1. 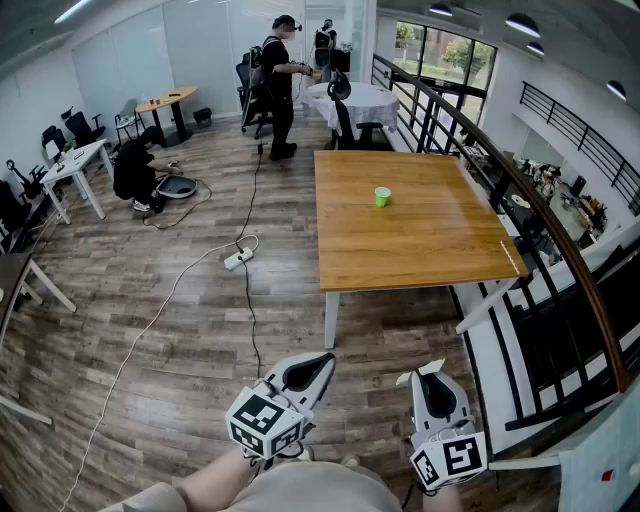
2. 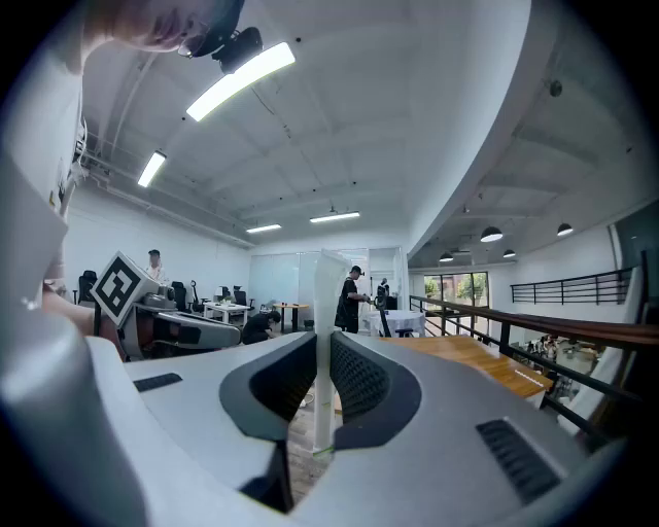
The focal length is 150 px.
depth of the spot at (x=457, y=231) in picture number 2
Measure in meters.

5.09

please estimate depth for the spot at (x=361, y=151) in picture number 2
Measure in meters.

2.62

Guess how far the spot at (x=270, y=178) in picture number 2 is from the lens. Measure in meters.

3.45

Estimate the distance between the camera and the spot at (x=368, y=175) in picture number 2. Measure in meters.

3.27

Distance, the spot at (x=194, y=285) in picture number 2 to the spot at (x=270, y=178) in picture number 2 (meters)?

3.60

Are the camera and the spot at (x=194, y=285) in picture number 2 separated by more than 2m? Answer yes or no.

yes

